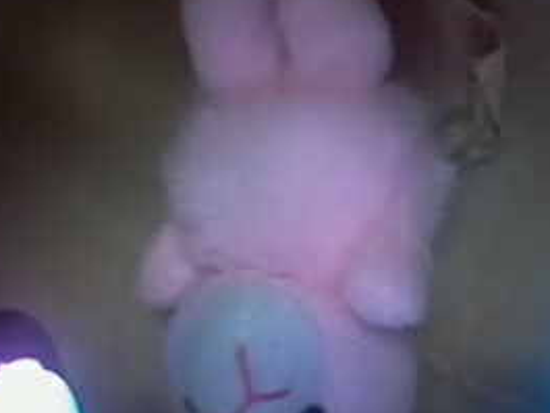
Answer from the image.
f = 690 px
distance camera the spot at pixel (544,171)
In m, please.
around 0.122 metres

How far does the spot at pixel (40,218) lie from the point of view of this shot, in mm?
around 136 millimetres

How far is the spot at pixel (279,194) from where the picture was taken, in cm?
around 9.7 centimetres

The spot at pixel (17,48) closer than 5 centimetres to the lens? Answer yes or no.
no

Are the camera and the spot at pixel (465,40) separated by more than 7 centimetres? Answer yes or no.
yes

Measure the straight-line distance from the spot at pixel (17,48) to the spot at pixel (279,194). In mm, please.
around 67 millimetres

